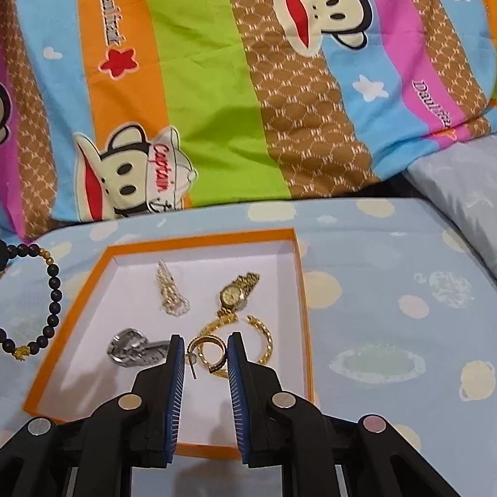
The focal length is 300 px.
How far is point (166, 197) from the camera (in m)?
0.463
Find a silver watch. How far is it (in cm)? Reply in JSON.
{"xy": [132, 347], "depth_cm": 23.5}
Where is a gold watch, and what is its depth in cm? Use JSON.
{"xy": [236, 292], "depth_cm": 25.6}
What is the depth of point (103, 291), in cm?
31.1
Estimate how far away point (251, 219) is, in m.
0.361
